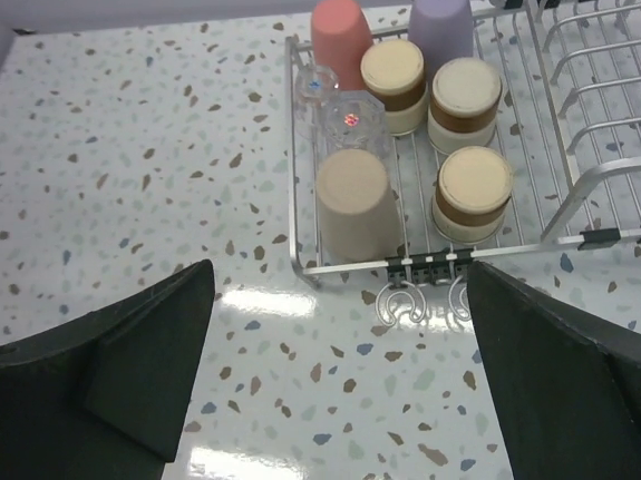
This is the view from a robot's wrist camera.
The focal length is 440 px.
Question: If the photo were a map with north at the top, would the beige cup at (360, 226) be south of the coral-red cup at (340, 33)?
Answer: Yes

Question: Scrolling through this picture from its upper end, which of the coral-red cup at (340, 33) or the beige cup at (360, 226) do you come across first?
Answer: The coral-red cup

